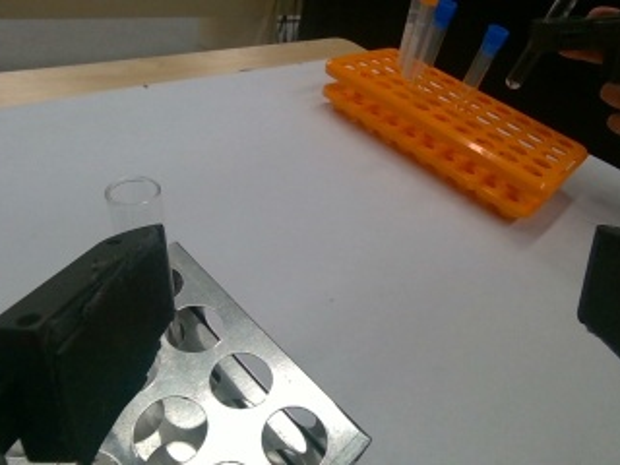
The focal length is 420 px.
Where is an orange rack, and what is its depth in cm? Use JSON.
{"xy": [506, 159], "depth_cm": 33.8}
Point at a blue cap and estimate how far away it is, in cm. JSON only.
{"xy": [495, 37], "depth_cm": 32.7}
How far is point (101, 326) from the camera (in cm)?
6.6
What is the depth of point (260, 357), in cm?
13.3
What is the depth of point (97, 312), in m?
0.065
